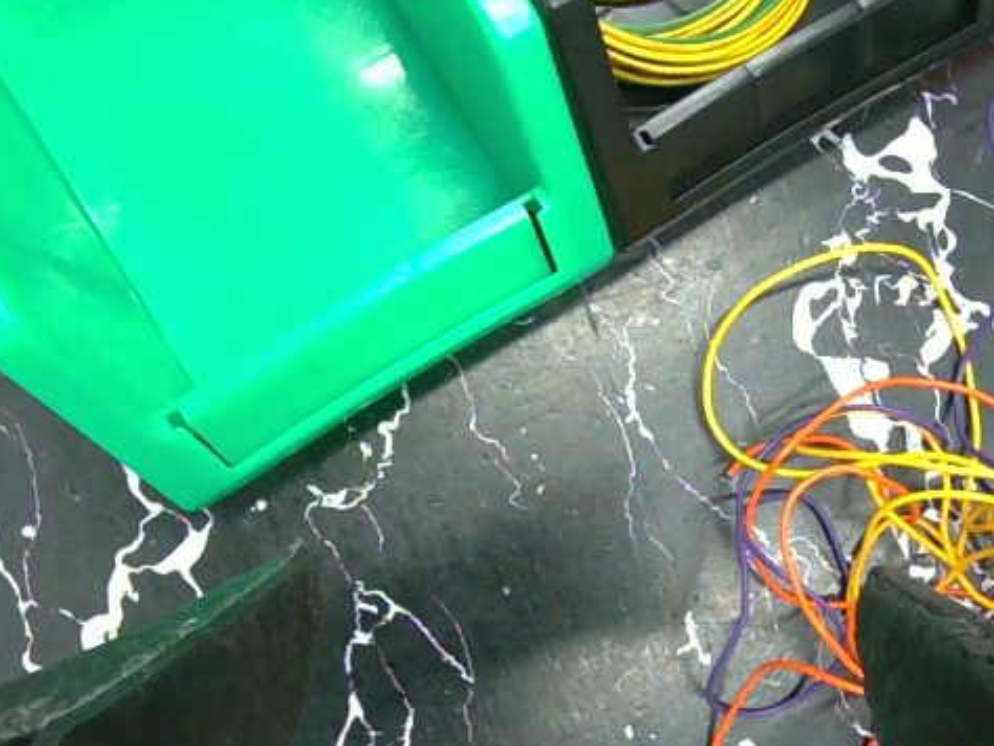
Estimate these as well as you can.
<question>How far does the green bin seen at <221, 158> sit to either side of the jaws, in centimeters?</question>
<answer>left by 9.7 cm</answer>
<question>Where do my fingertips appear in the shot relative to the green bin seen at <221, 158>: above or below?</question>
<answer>below</answer>
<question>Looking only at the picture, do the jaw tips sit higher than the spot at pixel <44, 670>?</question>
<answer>yes</answer>
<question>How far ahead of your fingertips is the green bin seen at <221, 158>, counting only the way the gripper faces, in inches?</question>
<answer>5.2 in</answer>
